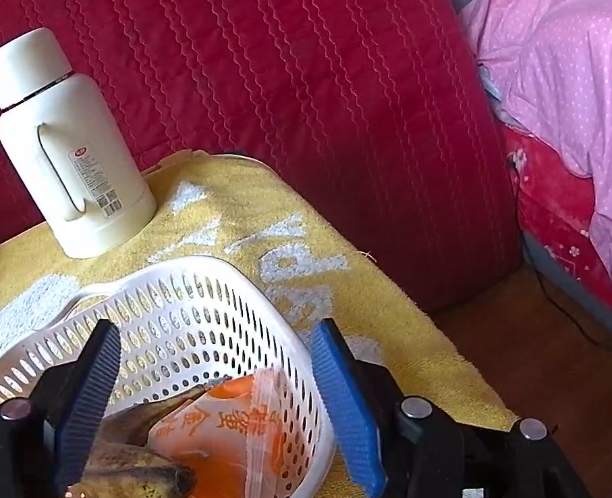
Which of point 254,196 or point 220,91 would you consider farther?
point 220,91

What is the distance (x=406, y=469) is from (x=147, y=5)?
0.982 metres

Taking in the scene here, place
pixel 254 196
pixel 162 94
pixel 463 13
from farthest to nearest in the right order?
pixel 463 13
pixel 162 94
pixel 254 196

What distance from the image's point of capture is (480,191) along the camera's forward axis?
107.2cm

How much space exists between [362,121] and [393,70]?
155mm

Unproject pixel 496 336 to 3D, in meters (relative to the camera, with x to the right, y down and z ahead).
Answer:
(0.524, 0.233, 1.021)

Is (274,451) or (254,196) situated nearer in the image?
(274,451)

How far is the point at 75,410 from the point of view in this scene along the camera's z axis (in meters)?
0.075

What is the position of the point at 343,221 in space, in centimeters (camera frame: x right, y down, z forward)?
(9.2, -6.6, 100.6)

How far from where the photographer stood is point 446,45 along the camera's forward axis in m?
0.945

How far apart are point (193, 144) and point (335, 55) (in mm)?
393

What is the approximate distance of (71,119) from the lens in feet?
1.117

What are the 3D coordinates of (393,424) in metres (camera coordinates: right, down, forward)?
(0.020, 0.037, 0.083)

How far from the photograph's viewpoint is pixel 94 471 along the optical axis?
12.5cm

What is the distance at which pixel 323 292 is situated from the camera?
288mm

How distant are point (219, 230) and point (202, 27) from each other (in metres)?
0.666

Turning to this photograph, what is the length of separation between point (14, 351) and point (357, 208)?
0.878 metres

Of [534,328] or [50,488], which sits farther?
[534,328]

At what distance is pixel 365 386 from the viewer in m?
0.093

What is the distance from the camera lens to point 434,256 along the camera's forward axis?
1096 millimetres

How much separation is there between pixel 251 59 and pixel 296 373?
0.848 metres

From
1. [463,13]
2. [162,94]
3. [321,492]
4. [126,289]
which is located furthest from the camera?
[463,13]

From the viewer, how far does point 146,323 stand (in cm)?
22.7
